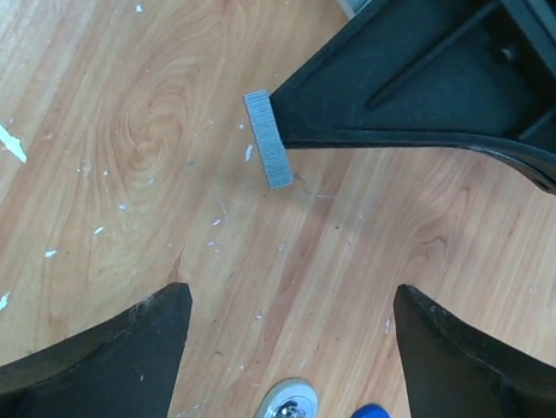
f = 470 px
Range to the point at column 527, row 204? A rough figure will do.
36 centimeters.

Range to the point at column 80, row 221? A rough figure will do.
21 centimeters.

Range to the point at column 84, row 408? A rough figure will do.
8 centimeters.

Range to the point at column 423, row 384? A rough figure will do.
11 centimeters.

